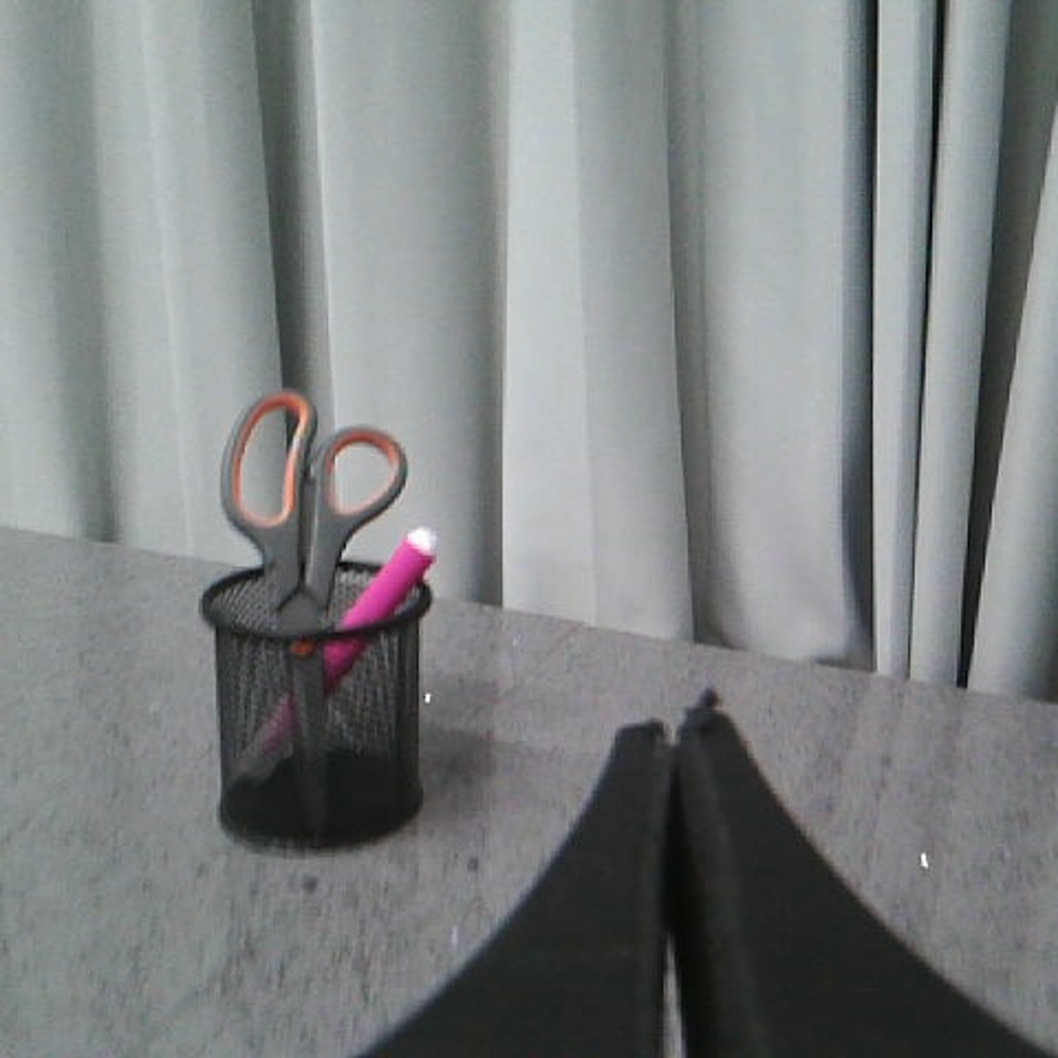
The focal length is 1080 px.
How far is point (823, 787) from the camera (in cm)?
51.2
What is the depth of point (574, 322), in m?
0.641
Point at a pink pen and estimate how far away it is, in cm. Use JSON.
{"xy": [384, 596], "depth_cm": 45.3}
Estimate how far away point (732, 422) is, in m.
0.679
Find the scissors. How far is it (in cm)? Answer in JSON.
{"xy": [300, 541], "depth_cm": 47.1}
